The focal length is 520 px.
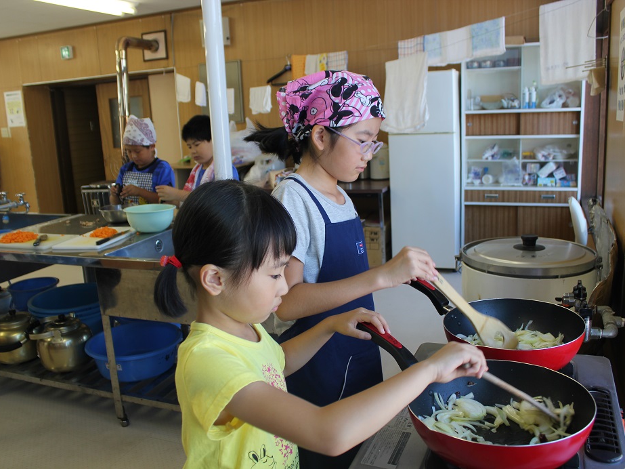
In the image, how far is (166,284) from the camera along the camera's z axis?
974mm

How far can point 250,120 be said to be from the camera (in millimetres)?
5437

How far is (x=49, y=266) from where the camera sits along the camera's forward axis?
18.2ft

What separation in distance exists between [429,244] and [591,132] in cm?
166

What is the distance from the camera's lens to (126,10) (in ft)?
17.8

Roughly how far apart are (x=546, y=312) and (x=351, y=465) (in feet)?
2.24

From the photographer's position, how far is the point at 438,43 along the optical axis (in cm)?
433

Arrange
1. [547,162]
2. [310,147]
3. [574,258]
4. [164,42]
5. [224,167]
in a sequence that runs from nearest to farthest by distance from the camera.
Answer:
1. [310,147]
2. [574,258]
3. [224,167]
4. [547,162]
5. [164,42]

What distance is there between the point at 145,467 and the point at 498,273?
1.65 m

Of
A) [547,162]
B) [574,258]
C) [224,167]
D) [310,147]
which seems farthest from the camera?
[547,162]

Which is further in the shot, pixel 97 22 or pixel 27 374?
pixel 97 22

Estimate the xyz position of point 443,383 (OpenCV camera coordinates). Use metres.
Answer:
(0.26, 0.30, 1.05)

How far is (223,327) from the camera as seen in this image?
97cm

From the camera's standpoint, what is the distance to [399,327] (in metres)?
3.62

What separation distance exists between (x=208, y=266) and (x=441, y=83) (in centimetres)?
401

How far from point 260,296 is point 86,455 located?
187 cm

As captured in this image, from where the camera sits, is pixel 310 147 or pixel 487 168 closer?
pixel 310 147

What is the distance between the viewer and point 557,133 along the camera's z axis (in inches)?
181

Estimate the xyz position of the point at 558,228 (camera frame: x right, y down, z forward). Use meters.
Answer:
(2.19, -0.06, 4.71)

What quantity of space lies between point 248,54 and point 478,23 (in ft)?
8.09

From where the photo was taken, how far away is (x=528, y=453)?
769 millimetres

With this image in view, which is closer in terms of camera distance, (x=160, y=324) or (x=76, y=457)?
(x=76, y=457)

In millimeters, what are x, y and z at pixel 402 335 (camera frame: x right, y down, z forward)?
(598, 669, 3485)
